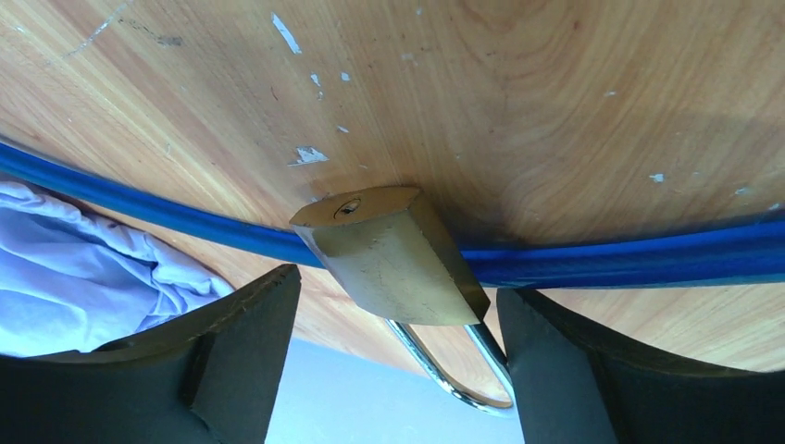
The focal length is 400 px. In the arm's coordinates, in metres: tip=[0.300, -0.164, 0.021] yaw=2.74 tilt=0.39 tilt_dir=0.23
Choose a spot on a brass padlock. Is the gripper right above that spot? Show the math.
Brass padlock: pixel (374, 233)
Where the gripper would land: (407, 248)
Offset right in the image ≈ -0.004 m
Offset up in the image ≈ 0.045 m
Image right, in the arm's axes = (cos(yaw), sin(yaw)) = (cos(2.74), sin(2.74)) = (-0.920, 0.391)
Image up, in the arm's axes = (-sin(yaw), cos(yaw)) = (-0.391, -0.920)
Move = offset right · image right + offset up · image up = -0.004 · (-0.920, 0.391) + 0.045 · (-0.391, -0.920) = (-0.014, -0.043) m
Goal = tip + move = (0.300, -0.164) + (-0.014, -0.043) = (0.286, -0.207) m
Length of the move = √((-0.014)² + (-0.043)²) = 0.045 m
Lined up (within 0.02 m)? 0.045 ≥ 0.02, so no
